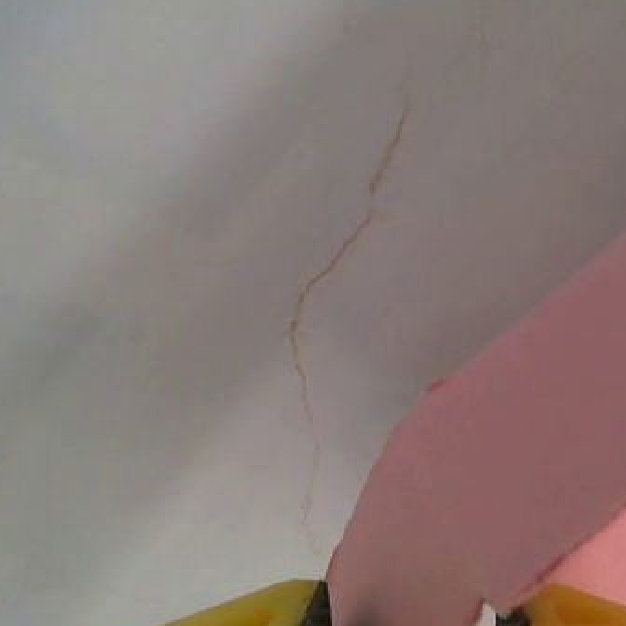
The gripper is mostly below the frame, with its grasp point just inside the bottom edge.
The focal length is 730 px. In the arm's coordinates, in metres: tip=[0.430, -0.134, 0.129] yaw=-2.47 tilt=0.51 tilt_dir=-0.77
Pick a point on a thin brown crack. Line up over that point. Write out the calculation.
Thin brown crack: pixel (391, 147)
Going straight down, the gripper lands at: (443, 492)
Offset right in the picture: about -0.013 m
Offset up in the picture: about 0.096 m
Picture right, in the arm's axes = (cos(yaw), sin(yaw)) = (cos(-2.47), sin(-2.47)) = (-0.783, -0.622)
Picture up, in the arm's axes = (-sin(yaw), cos(yaw)) = (0.622, -0.783)
Move = offset right * picture right + offset up * picture up = -0.013 * (-0.783, -0.622) + 0.096 * (0.622, -0.783) = (0.070, -0.067) m
New position = tip + move = (0.430, -0.134) + (0.070, -0.067) = (0.500, -0.201) m
Length of the move = sqrt(0.070^2 + (-0.067)^2) = 0.097 m
Lined up to begin with (within 0.02 m)? 0.097 >= 0.02, so no
